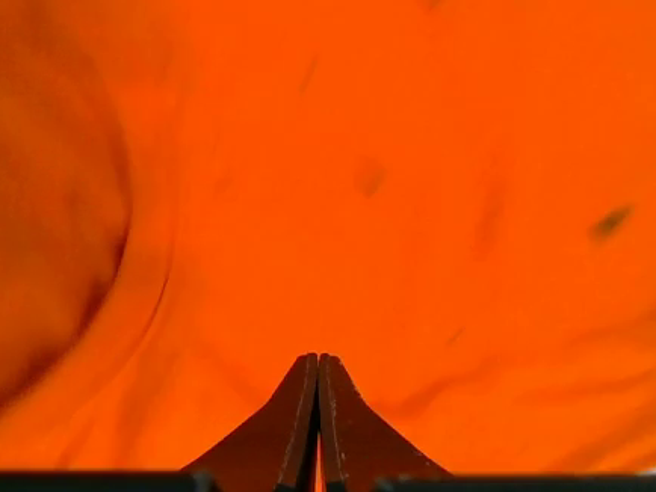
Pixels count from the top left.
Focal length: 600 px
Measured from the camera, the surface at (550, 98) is 281 millimeters away.
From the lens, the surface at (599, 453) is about 342 millimeters away.
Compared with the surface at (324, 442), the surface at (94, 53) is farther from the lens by 104 millimeters.
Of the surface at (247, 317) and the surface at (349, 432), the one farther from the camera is the surface at (247, 317).
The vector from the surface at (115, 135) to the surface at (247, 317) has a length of 82 millimeters.
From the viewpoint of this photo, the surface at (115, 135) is 201 millimeters away.
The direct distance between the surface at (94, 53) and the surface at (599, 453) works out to 334 millimeters.
